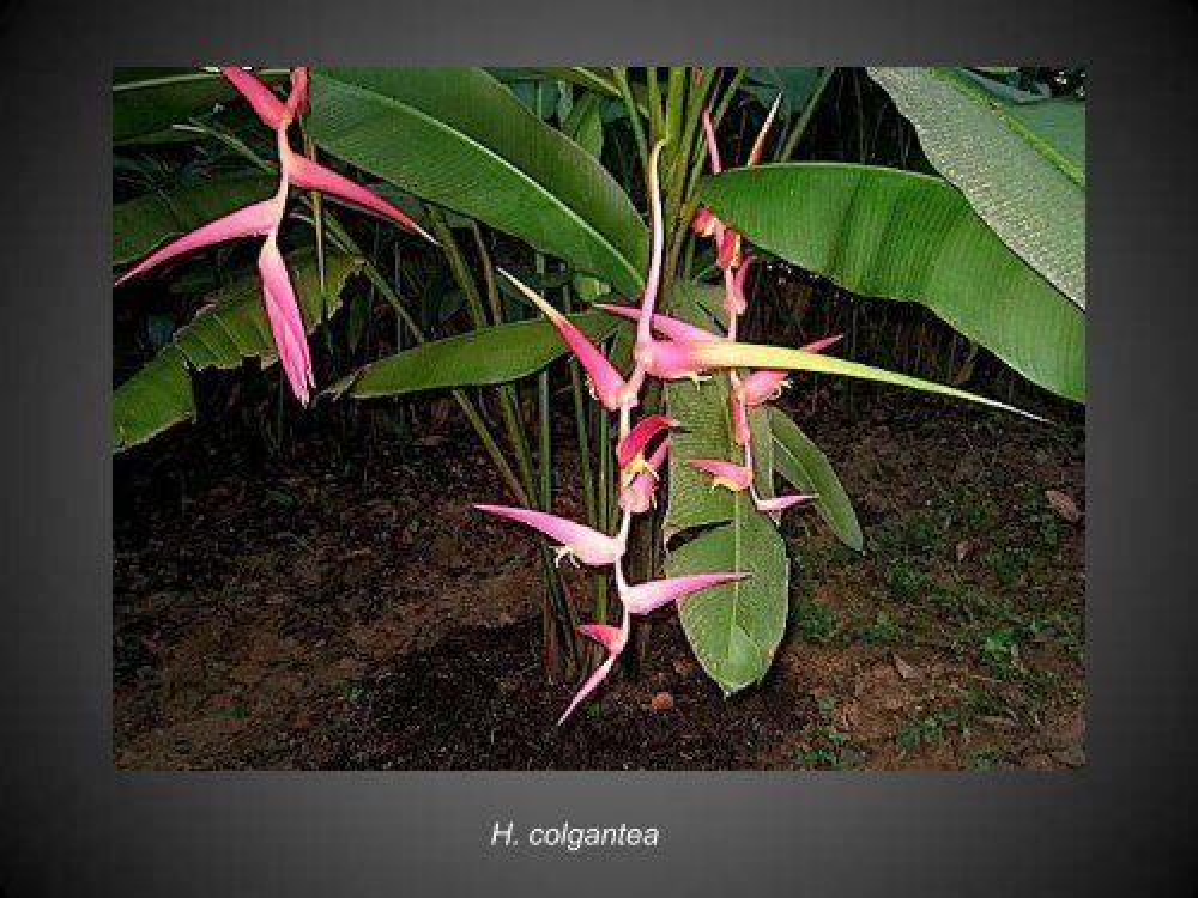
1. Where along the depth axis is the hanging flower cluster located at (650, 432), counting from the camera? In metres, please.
2.62 m
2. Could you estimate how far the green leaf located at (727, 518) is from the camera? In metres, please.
2.68 m
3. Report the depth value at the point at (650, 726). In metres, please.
2.74 m
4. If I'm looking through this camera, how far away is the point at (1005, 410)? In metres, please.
2.79 m
